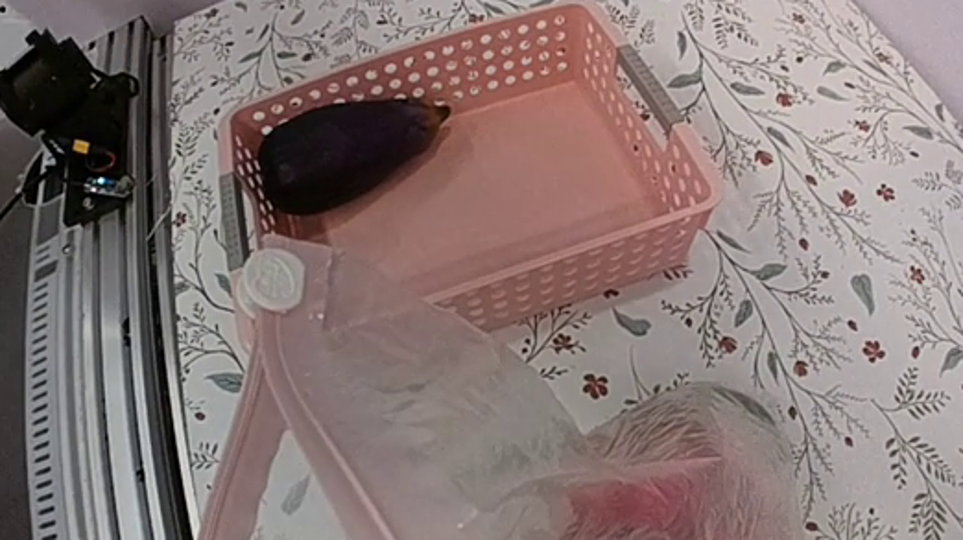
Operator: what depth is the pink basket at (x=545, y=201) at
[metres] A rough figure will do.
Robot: 0.44 metres
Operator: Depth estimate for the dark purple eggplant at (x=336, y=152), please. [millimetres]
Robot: 420 millimetres
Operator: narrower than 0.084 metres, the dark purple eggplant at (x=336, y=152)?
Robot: yep
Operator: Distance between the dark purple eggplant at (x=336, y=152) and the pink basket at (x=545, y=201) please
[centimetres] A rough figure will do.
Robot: 15 centimetres
